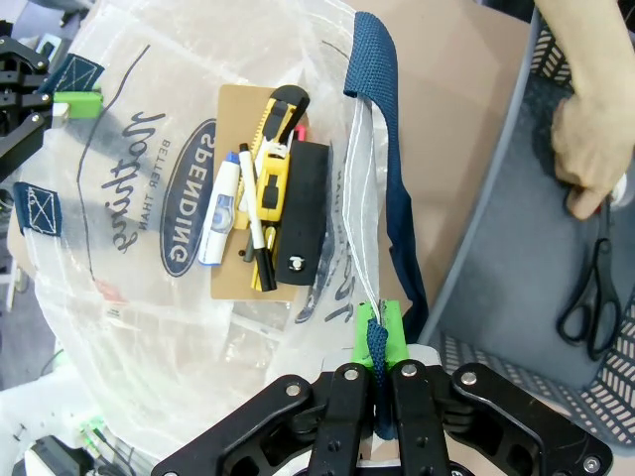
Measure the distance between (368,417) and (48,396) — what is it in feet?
2.432

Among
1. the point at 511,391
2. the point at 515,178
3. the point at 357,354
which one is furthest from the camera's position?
the point at 515,178

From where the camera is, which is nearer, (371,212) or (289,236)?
(371,212)

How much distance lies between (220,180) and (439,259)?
0.203 meters

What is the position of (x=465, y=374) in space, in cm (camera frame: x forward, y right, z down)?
(9.7, 4.6, 3.7)

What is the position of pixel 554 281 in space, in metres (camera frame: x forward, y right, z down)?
(0.280, 0.222, 0.030)

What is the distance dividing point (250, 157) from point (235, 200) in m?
0.032

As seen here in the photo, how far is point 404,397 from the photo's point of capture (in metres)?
0.091

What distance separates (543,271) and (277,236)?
241 mm

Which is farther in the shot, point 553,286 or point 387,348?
point 553,286

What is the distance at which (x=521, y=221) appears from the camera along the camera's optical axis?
0.957 feet

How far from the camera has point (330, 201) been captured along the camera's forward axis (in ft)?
0.741

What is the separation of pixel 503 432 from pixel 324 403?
0.169 feet

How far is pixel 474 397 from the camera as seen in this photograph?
88 millimetres

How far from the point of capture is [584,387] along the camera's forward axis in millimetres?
261

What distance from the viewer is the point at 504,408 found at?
81 mm

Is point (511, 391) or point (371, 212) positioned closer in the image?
point (511, 391)

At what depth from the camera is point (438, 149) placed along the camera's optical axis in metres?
0.326

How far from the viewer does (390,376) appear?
0.108 meters

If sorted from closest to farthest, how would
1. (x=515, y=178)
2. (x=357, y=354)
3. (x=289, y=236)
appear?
1. (x=357, y=354)
2. (x=289, y=236)
3. (x=515, y=178)

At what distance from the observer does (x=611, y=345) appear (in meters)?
0.253

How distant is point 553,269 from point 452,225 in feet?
0.347

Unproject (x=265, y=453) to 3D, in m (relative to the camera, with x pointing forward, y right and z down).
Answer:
(0.088, -0.013, 0.057)
